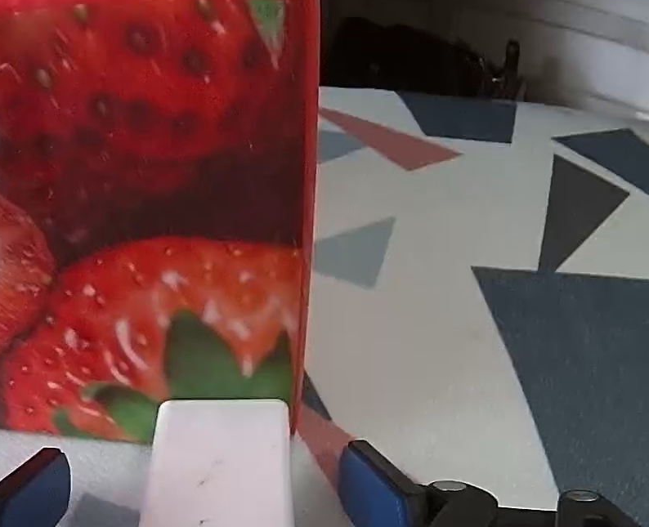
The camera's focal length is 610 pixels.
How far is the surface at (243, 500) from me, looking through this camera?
0.120 m
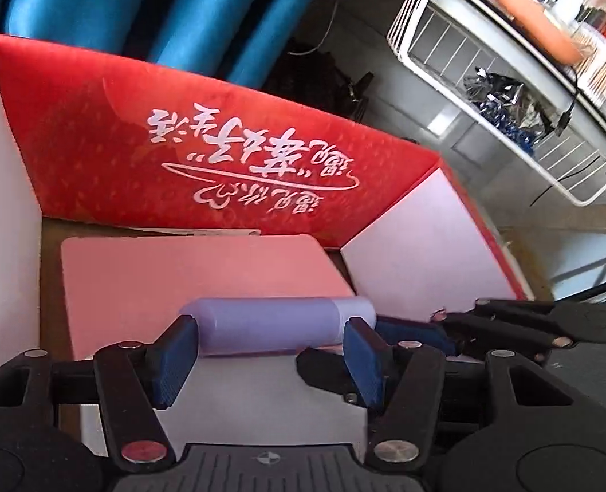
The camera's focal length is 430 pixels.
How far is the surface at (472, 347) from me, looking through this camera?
0.186 m
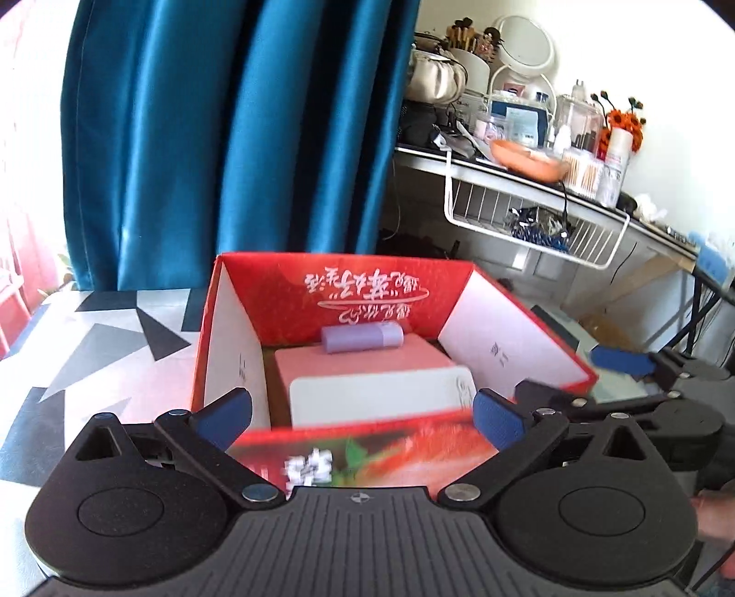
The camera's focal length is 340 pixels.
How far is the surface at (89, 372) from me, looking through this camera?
0.306 m
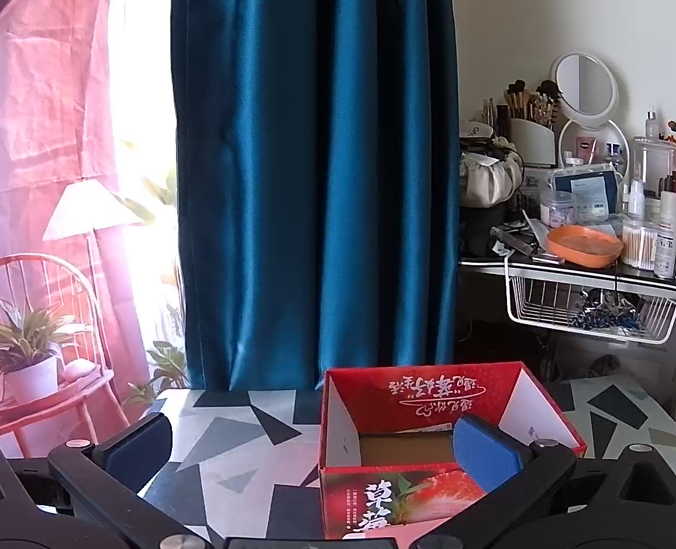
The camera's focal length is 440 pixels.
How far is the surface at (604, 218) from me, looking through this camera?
0.865 m
